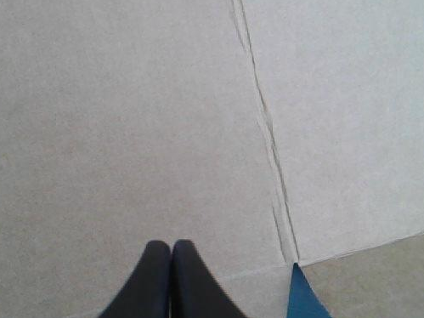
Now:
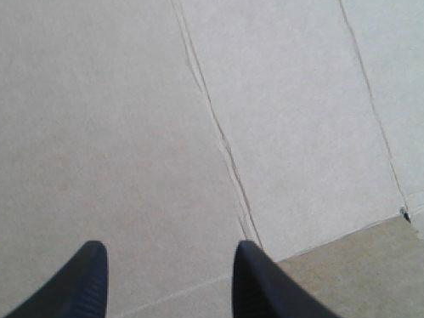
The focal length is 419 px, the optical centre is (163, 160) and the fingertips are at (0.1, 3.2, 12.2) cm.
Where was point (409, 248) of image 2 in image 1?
out of view
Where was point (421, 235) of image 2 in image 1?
out of view
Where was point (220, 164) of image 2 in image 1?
[257, 142]
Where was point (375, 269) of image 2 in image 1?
out of view
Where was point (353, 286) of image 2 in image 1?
[405, 303]
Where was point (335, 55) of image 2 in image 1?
[411, 24]
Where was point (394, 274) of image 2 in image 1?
out of view
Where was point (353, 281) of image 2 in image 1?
[405, 298]
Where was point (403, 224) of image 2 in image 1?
out of view
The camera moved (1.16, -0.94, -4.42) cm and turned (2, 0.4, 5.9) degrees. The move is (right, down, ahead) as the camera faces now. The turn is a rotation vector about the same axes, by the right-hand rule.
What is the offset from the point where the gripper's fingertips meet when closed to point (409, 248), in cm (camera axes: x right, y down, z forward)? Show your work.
In image 1: out of view, so can't triangulate
Depth by eye ≈ 25.5 cm
Right of the camera ≈ 14.8 cm
Down from the camera ≈ 5.3 cm
From the fingertips = (right, down, depth) − fingertips = (14.8, 5.3, 25.5) − (0.1, 3.2, 12.2) = (14.7, 2.1, 13.3) cm
Between the fingers? no
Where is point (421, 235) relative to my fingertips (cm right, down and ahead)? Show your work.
In image 1: out of view, so can't triangulate
Depth by eye ≈ 25.9 cm
Right of the camera ≈ 15.7 cm
Down from the camera ≈ 4.6 cm
From the fingertips = (right, down, depth) − fingertips = (15.7, 4.6, 25.9) − (0.1, 3.2, 12.2) = (15.6, 1.4, 13.7) cm
Between the fingers? no
